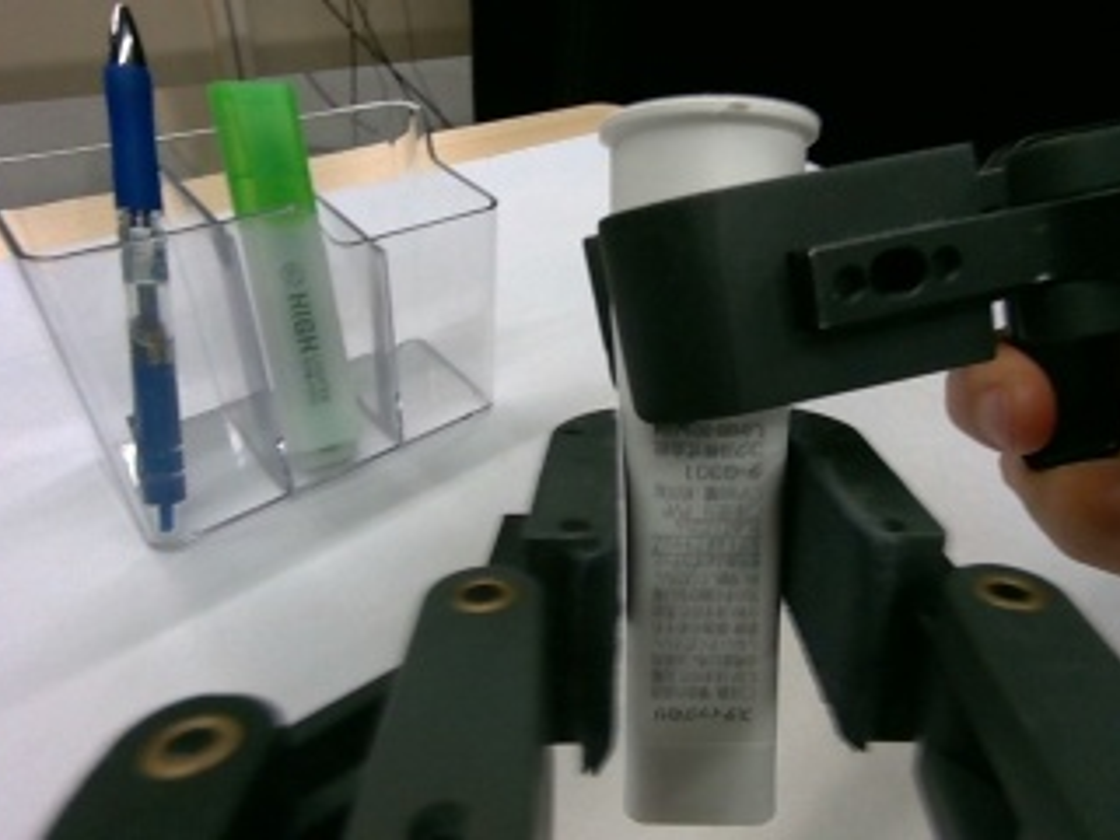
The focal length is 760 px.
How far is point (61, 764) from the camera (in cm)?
18.2
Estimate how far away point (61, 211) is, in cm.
21.0
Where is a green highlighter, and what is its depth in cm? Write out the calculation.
Position in the image: (257, 120)
Edge pixels: (250, 83), (326, 467)
Size in the image = √((326 - 250)² + (467 - 83)²) = 391 px
Real size ≈ 12.1 cm
Distance from the camera = focal length · real size / size in the image = 760 · 12.1 / 391 = 23.5 cm
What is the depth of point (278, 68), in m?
1.54
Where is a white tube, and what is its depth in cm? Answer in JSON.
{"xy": [694, 145], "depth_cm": 8.4}
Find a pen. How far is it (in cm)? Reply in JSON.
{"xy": [127, 78], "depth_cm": 20.6}
